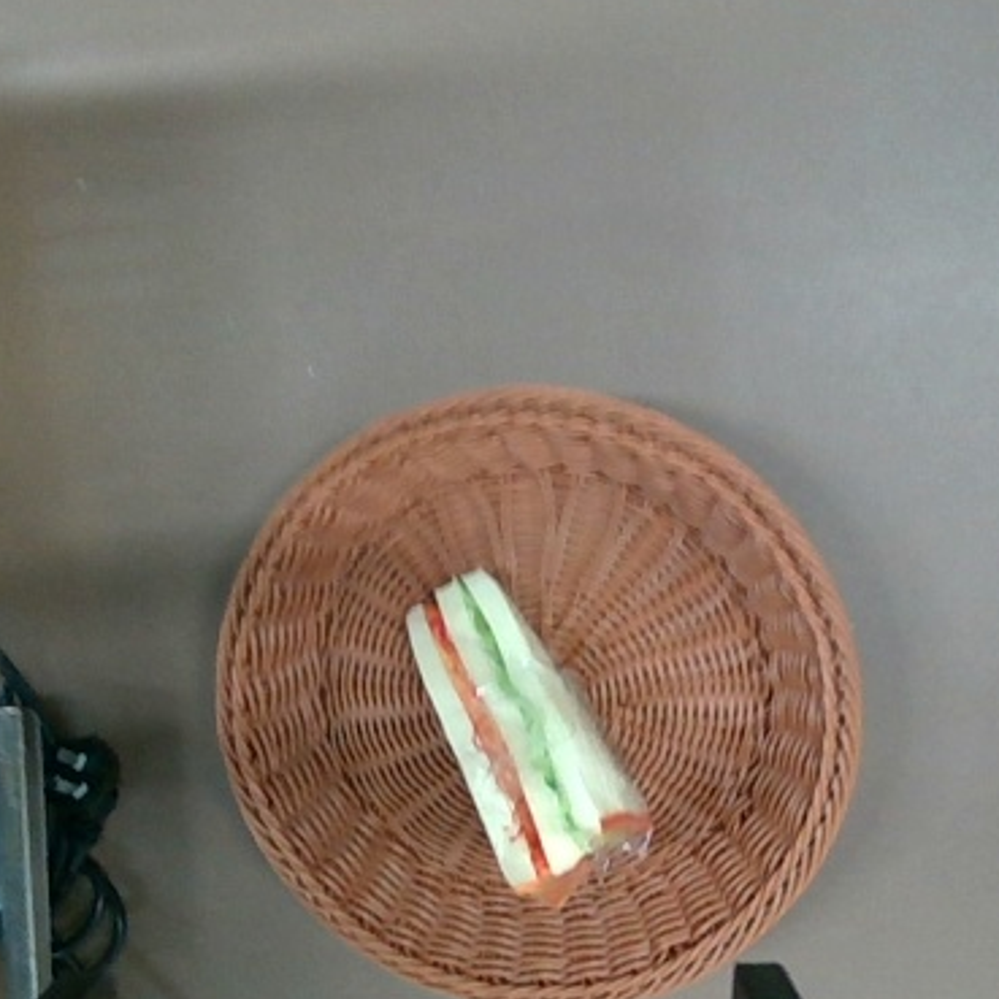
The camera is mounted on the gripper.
Find the round reddish-brown basket and give the pixel. (726, 586)
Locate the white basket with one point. not visible
remaining TCP advance to the sandwich seen at (523, 740)? 26.8 cm
